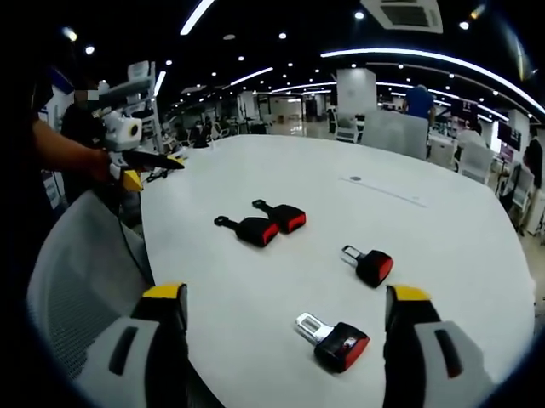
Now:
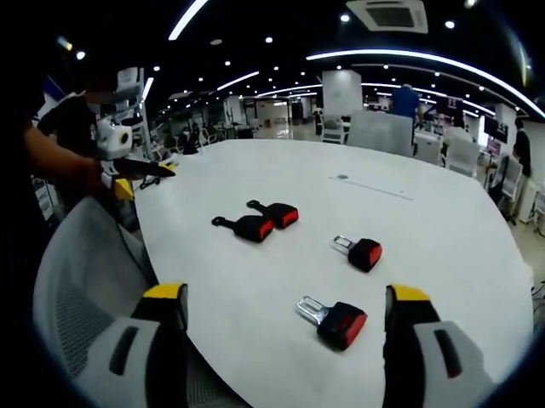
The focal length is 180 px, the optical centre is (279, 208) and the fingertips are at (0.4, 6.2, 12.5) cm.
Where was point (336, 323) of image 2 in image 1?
[336, 346]
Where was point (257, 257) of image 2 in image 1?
[259, 263]
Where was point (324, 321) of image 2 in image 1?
[323, 342]
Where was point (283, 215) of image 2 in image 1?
[289, 219]
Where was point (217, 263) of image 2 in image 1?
[217, 268]
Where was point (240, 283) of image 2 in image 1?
[239, 291]
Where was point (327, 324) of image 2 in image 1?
[326, 345]
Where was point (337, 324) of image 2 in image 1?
[337, 346]
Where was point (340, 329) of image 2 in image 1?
[339, 352]
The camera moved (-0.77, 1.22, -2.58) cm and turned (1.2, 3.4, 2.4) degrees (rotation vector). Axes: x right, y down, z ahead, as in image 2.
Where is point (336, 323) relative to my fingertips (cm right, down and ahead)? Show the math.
Same point in image 1: (336, 346)
Lens distortion: too large to triangulate
Estimated depth ≈ 16.0 cm
Right of the camera ≈ 6.3 cm
Down from the camera ≈ 12.8 cm
Offset = (right, down, depth) - fingertips = (6.3, 12.8, 16.0) - (0.4, 6.2, 12.5) = (5.9, 6.6, 3.5) cm
If I closed now, would that point be between the fingertips? no
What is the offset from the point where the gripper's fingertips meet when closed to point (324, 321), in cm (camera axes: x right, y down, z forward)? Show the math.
Same point in image 1: (323, 342)
Lens distortion: too large to triangulate
Estimated depth ≈ 16.9 cm
Right of the camera ≈ 5.1 cm
Down from the camera ≈ 12.9 cm
Offset = (right, down, depth) - fingertips = (5.1, 12.9, 16.9) - (0.4, 6.2, 12.5) = (4.7, 6.7, 4.4) cm
If I closed now, would that point be between the fingertips? no
